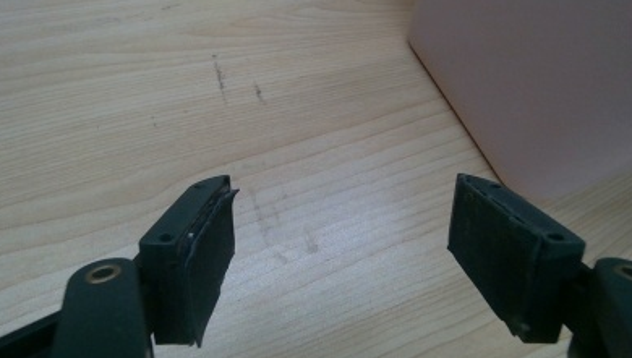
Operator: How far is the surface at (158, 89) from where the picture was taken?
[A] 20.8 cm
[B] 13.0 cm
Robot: A
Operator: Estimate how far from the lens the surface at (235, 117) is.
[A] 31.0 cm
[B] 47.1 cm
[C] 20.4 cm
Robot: C
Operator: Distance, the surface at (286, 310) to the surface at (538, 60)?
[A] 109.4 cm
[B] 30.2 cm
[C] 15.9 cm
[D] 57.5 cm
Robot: C
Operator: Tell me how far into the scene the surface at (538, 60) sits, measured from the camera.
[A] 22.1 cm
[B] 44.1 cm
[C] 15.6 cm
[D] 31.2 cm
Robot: C
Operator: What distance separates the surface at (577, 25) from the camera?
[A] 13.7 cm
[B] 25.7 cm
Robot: A
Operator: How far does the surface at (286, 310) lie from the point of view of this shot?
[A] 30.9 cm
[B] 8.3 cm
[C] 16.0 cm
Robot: C
